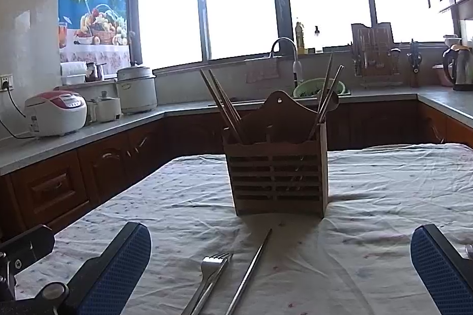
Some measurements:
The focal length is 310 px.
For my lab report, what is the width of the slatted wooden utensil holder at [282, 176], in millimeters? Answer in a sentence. I'd put it at 151 millimetres.
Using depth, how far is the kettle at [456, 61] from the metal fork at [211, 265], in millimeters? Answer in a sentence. My estimate is 1603 millimetres.
